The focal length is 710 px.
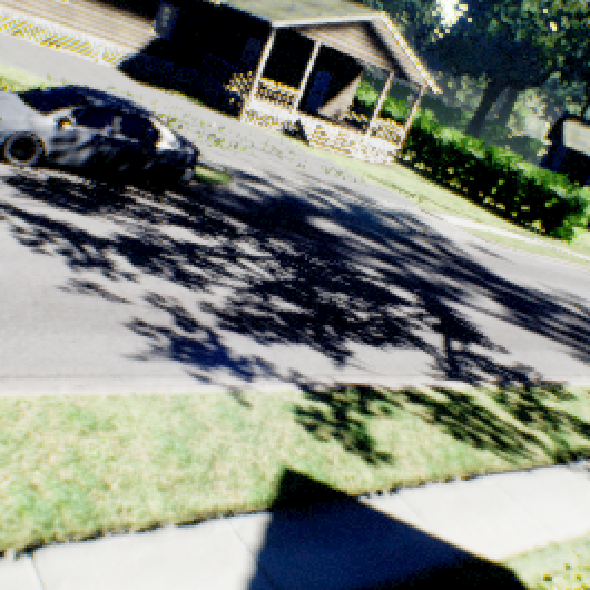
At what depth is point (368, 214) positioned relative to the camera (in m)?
22.6

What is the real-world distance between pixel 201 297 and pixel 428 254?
1081cm

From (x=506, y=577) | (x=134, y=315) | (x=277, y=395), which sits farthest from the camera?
(x=134, y=315)

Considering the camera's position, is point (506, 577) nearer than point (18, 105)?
Yes

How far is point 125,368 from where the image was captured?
842 centimetres

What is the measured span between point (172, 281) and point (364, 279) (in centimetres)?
548

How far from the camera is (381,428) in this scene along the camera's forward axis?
9157mm

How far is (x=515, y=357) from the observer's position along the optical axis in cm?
1456

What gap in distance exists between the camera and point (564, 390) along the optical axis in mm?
13365

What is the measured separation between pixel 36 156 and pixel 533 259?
1936 centimetres

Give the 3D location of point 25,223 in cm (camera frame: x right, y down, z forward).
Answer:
(-425, -114, 1135)

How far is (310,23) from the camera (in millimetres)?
30931

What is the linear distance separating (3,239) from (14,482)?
18.1 ft

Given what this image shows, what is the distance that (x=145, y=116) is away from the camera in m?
15.1

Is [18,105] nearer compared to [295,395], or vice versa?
[295,395]

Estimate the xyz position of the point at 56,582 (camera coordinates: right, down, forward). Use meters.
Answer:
(-1.68, 2.03, 5.13)

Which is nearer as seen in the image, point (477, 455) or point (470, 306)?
point (477, 455)

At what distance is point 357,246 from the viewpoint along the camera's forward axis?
1826cm

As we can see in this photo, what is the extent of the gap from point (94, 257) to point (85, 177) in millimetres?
4510

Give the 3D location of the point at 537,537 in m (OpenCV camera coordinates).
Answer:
(2.77, 2.75, 8.10)

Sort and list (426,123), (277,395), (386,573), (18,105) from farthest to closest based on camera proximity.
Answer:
(426,123), (18,105), (277,395), (386,573)

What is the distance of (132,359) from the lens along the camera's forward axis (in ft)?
28.4

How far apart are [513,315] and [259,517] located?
12.6 meters
